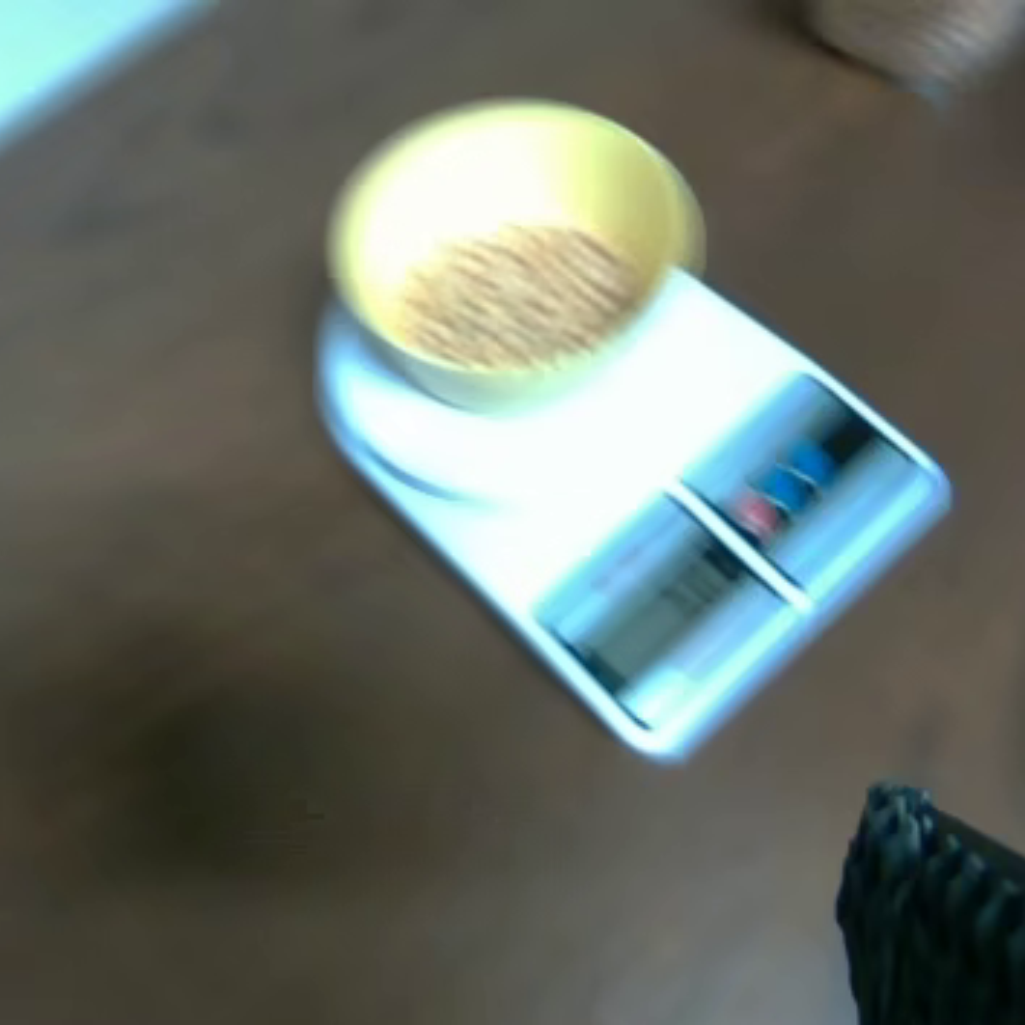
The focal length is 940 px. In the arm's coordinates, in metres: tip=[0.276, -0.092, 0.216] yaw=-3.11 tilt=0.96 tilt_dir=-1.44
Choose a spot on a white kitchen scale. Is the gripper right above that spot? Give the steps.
White kitchen scale: at (673, 511)
Going straight down, the gripper lands at: (513, 969)
Gap right in the picture ≈ 0.064 m
Gap up in the picture ≈ 0.144 m
Picture right, in the arm's axes = (cos(yaw), sin(yaw)) = (cos(-3.11), sin(-3.11)) = (-1.000, -0.032)
Picture up, in the arm's axes = (-sin(yaw), cos(yaw)) = (0.032, -1.000)
Move = gap right * picture right + gap up * picture up = 0.064 * (-1.000, -0.032) + 0.144 * (0.032, -1.000) = (-0.059, -0.146) m
Target = tip + move = (0.276, -0.092) + (-0.059, -0.146) = (0.217, -0.238) m
Length of the move = sqrt((-0.059)^2 + (-0.146)^2) = 0.157 m
Lined up (within 0.02 m)? 0.157 >= 0.02, so no
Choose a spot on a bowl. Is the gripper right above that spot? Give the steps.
Bowl: at (499, 163)
Going straight down, the gripper lands at: (513, 969)
Gap right in the picture ≈ 0.011 m
Gap up in the picture ≈ 0.271 m
Picture right, in the arm's axes = (cos(yaw), sin(yaw)) = (cos(-3.11), sin(-3.11)) = (-1.000, -0.032)
Picture up, in the arm's axes = (-sin(yaw), cos(yaw)) = (0.032, -1.000)
Move = gap right * picture right + gap up * picture up = 0.011 * (-1.000, -0.032) + 0.271 * (0.032, -1.000) = (-0.002, -0.271) m
Target = tip + move = (0.276, -0.092) + (-0.002, -0.271) = (0.274, -0.363) m
Length of the move = sqrt((-0.002)^2 + (-0.271)^2) = 0.271 m
Lined up (within 0.02 m)? 0.271 >= 0.02, so no
